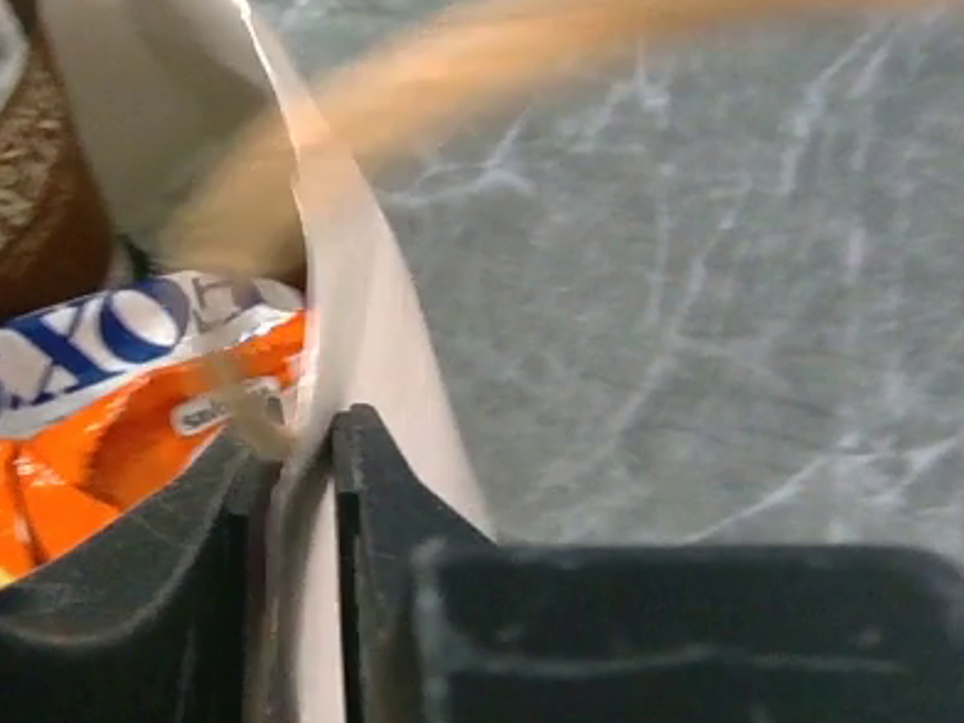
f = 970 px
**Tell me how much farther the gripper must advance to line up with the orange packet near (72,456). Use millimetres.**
approximately 19 millimetres

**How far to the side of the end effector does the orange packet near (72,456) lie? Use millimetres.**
left 54 millimetres

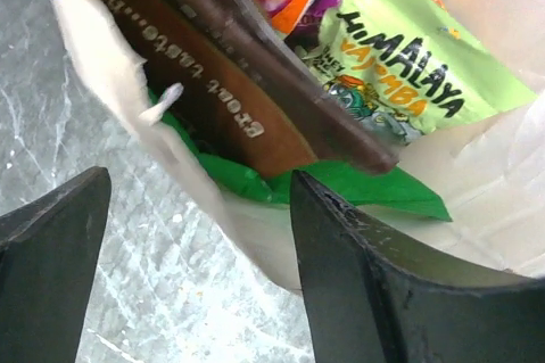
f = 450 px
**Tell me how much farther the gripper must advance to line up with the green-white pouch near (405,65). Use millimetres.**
approximately 69 millimetres

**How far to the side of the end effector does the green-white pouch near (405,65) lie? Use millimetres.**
right 83 millimetres

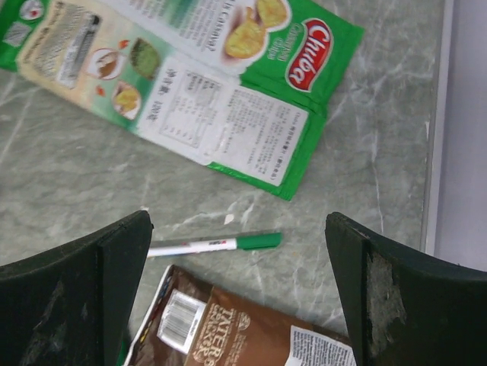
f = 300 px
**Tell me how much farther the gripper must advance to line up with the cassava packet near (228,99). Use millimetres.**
approximately 150 millimetres

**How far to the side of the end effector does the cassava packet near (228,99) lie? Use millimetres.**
left 16 millimetres

